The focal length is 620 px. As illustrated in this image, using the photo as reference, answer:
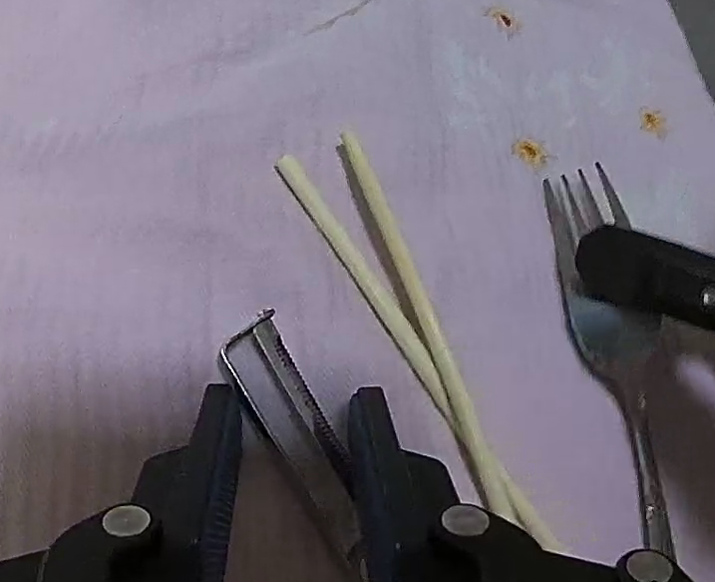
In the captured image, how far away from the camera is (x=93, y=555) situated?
0.069 meters

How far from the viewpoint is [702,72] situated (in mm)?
698

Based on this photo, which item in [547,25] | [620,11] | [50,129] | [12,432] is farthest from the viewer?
[620,11]

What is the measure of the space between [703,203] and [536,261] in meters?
0.101

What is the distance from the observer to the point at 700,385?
0.181 metres

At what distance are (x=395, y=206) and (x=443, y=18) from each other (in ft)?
0.258

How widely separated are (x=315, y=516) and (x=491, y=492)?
0.044 m

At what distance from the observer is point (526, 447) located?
15.2 cm

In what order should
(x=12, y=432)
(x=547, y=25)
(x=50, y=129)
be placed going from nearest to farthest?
(x=12, y=432) → (x=50, y=129) → (x=547, y=25)

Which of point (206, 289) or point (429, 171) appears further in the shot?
point (429, 171)

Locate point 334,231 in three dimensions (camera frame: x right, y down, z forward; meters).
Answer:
(-0.006, -0.015, 0.150)

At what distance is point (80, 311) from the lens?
0.124m

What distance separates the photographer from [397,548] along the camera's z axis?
80 millimetres

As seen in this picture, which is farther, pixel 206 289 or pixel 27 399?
pixel 206 289

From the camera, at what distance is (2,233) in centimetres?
12.4

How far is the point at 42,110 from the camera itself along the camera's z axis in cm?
13.6

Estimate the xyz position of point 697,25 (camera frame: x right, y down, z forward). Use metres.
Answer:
(0.479, -0.350, 0.694)

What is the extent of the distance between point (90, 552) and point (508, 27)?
0.674ft

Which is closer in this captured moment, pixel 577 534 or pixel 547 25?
pixel 577 534

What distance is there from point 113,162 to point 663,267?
139mm

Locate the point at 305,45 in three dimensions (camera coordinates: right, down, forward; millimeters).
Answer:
(-14, -72, 169)

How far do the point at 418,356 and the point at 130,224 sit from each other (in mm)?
75

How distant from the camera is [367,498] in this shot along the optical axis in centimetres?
9.2
